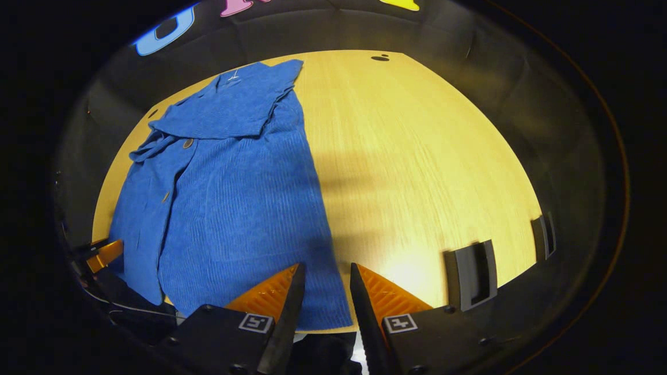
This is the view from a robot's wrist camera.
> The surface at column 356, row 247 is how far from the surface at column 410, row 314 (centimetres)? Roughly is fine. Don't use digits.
nine centimetres
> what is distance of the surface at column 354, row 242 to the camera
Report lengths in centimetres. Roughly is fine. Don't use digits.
fifteen centimetres
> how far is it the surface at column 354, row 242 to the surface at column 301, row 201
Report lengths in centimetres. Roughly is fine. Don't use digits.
six centimetres
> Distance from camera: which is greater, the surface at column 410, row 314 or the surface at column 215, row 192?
the surface at column 215, row 192
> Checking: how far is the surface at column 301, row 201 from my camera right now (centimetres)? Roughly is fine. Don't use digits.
seventeen centimetres
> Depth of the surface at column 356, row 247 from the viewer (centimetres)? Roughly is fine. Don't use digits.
fifteen centimetres
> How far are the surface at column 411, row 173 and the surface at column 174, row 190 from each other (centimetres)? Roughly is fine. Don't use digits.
twenty-nine centimetres
